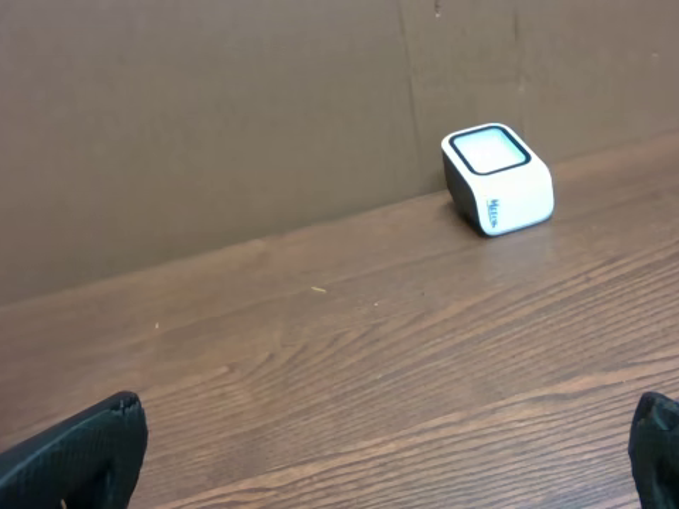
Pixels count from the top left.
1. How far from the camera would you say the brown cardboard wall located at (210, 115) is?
roughly 573 mm
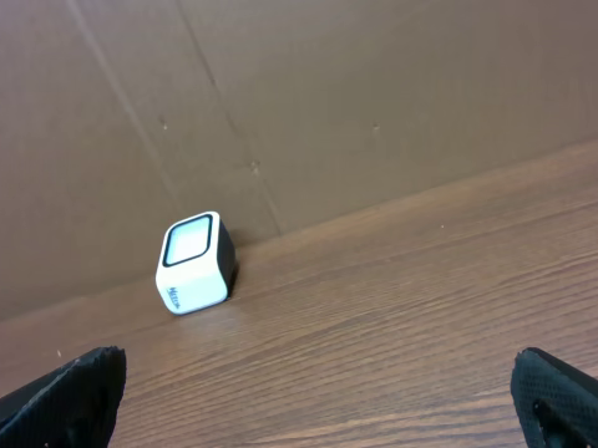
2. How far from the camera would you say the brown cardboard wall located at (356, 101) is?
roughly 575 mm
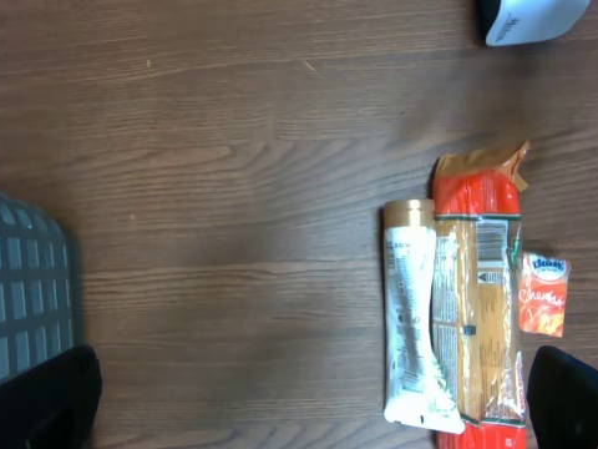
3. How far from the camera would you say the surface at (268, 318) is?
roughly 409 mm
